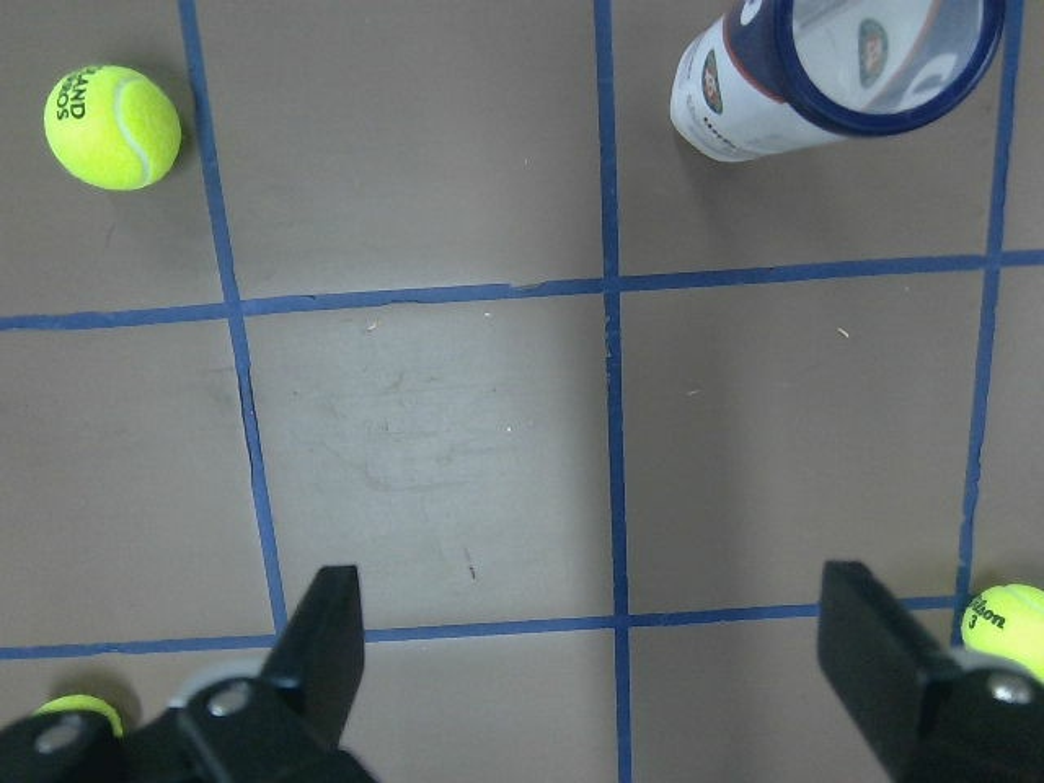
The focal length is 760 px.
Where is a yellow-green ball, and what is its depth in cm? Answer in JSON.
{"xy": [110, 123], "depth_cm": 40.0}
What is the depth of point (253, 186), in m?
0.46
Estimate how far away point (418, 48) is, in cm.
44.4
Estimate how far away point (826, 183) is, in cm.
46.5
